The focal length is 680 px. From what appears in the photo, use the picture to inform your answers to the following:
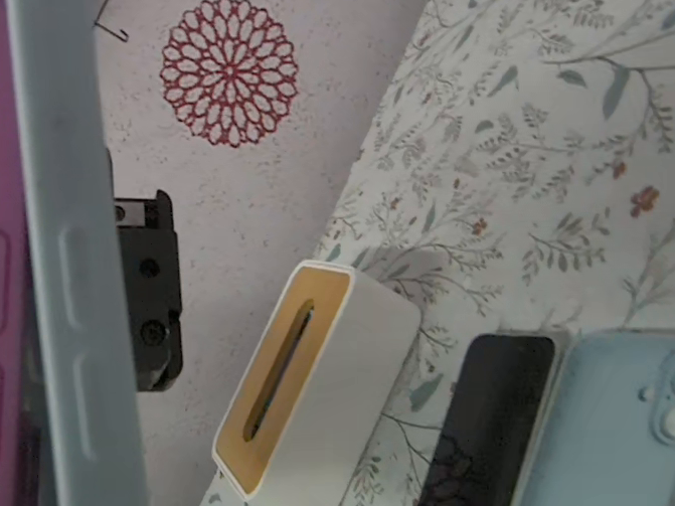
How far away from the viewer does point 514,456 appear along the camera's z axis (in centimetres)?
39.9

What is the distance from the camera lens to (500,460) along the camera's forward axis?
407 millimetres

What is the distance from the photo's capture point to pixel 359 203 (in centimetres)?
74.0

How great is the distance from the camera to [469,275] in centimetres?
52.5

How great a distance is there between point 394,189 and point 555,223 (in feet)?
0.74

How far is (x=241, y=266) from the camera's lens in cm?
82.4

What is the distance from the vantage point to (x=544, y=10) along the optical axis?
61.0 centimetres

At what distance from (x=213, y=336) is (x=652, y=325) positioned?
516 mm

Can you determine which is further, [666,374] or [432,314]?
[432,314]

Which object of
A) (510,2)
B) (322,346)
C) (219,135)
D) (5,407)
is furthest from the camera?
(219,135)

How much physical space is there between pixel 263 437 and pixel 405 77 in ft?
1.39

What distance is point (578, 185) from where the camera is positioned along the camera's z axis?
47.7 cm

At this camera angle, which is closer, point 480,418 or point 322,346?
point 480,418

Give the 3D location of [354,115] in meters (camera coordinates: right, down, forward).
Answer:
(0.013, -0.162, 0.885)

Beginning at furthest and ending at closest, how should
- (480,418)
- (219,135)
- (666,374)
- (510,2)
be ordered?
(219,135)
(510,2)
(480,418)
(666,374)

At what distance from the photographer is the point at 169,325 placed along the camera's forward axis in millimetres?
185

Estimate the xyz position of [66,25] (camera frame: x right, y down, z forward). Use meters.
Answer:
(-0.031, -0.025, 0.074)

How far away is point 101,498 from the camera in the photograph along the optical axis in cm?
7.0

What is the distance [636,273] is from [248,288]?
1.605 feet

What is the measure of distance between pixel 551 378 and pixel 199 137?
1.681 ft

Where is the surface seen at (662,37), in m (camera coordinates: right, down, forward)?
(0.183, -0.122, 0.479)

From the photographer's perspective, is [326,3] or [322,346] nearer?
[322,346]

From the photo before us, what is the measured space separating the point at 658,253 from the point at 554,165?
0.12 metres
